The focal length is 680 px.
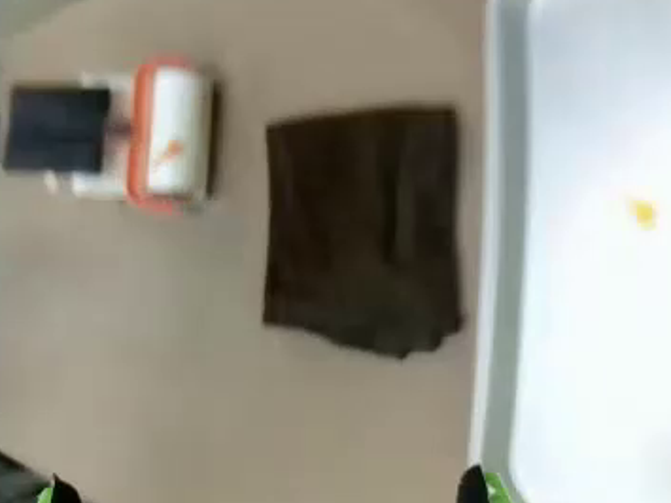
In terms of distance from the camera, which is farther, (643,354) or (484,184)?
(484,184)

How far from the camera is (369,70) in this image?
48.8cm

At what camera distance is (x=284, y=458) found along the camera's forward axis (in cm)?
51.6

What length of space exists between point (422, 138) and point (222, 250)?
8.34 inches

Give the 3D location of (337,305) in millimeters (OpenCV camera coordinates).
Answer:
(2, 37, 472)

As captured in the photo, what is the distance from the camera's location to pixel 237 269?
0.561 metres

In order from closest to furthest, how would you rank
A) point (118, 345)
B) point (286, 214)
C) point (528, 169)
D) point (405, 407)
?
point (528, 169) < point (405, 407) < point (286, 214) < point (118, 345)

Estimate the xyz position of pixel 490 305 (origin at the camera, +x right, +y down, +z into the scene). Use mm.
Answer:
(89, 30, 386)

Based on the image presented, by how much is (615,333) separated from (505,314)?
6.5 centimetres

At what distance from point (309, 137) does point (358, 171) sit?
0.185 ft

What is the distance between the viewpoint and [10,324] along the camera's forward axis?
0.832 meters

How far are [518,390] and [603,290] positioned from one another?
7.8 cm

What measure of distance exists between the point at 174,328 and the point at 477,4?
0.376m

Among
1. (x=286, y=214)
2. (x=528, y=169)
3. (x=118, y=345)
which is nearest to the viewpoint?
(x=528, y=169)

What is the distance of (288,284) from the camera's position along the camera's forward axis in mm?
507

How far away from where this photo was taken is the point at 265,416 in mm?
529

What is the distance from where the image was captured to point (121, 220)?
67.3cm

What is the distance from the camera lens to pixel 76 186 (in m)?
0.576

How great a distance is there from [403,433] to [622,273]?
18.1cm

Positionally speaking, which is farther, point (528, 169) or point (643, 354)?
point (528, 169)

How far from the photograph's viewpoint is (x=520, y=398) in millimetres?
396

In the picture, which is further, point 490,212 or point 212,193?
point 212,193

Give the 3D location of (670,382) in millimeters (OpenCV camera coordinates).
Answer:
(184, 68, 343)
